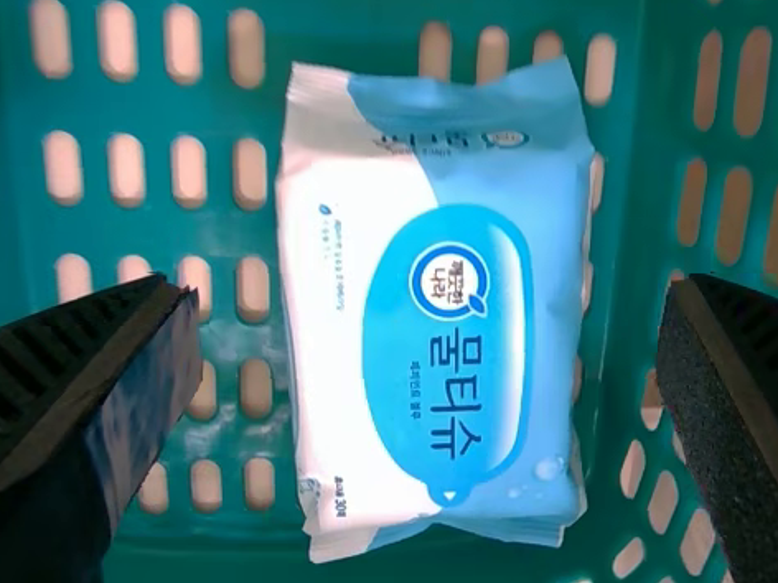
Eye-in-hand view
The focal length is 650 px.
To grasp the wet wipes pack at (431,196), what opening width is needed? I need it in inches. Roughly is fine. 3 inches or so.
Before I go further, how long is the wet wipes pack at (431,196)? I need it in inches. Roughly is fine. around 5 inches
